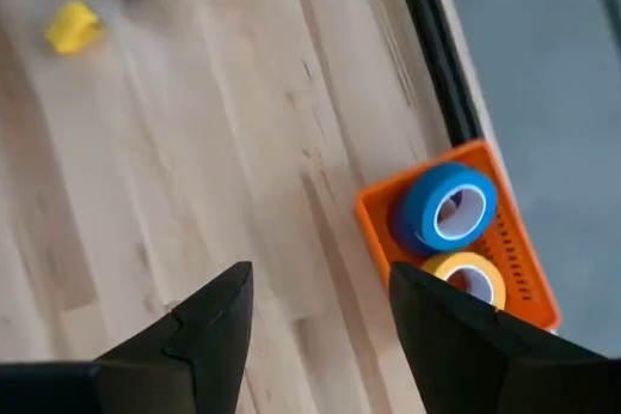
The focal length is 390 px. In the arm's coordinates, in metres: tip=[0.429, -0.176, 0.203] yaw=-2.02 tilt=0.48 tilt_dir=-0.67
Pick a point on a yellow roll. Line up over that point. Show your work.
Yellow roll: pixel (473, 280)
Spot straight below the gripper: (275, 261)
Offset right in the image ≈ 0.144 m
Offset up in the image ≈ -0.013 m
Image right, in the arm's axes = (cos(yaw), sin(yaw)) = (cos(-2.02), sin(-2.02)) = (-0.434, -0.901)
Image up, in the arm's axes = (-sin(yaw), cos(yaw)) = (0.901, -0.434)
Move = offset right × image right + offset up × image up = 0.144 × (-0.434, -0.901) + (-0.013) × (0.901, -0.434) = (-0.074, -0.124) m
Target = tip + move = (0.429, -0.176) + (-0.074, -0.124) = (0.355, -0.300) m
Distance to move = √((-0.074)² + (-0.124)²) = 0.144 m
Lined up before moving (within 0.02 m)? 0.144 ≥ 0.02, so no
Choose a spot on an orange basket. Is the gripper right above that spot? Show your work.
Orange basket: pixel (522, 263)
Spot straight below the gripper: (275, 261)
Offset right in the image ≈ 0.186 m
Offset up in the image ≈ 0.000 m
Image right, in the arm's axes = (cos(yaw), sin(yaw)) = (cos(-2.02), sin(-2.02)) = (-0.434, -0.901)
Image up, in the arm's axes = (-sin(yaw), cos(yaw)) = (0.901, -0.434)
Move = offset right × image right + offset up × image up = 0.186 × (-0.434, -0.901) + 0.000 × (0.901, -0.434) = (-0.081, -0.168) m
Target = tip + move = (0.429, -0.176) + (-0.081, -0.168) = (0.348, -0.344) m
Distance to move = √((-0.081)² + (-0.168)²) = 0.187 m
Lined up (within 0.02 m)? 0.187 ≥ 0.02, so no
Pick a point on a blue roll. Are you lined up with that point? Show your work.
Blue roll: pixel (449, 208)
Spot straight below the gripper: (275, 261)
Offset right in the image ≈ 0.123 m
Offset up in the image ≈ 0.040 m
Image right, in the arm's axes = (cos(yaw), sin(yaw)) = (cos(-2.02), sin(-2.02)) = (-0.434, -0.901)
Image up, in the arm's axes = (-sin(yaw), cos(yaw)) = (0.901, -0.434)
Move = offset right × image right + offset up × image up = 0.123 × (-0.434, -0.901) + 0.040 × (0.901, -0.434) = (-0.017, -0.128) m
Target = tip + move = (0.429, -0.176) + (-0.017, -0.128) = (0.412, -0.304) m
Distance to move = √((-0.017)² + (-0.128)²) = 0.129 m
Lined up (within 0.02 m)? 0.129 ≥ 0.02, so no
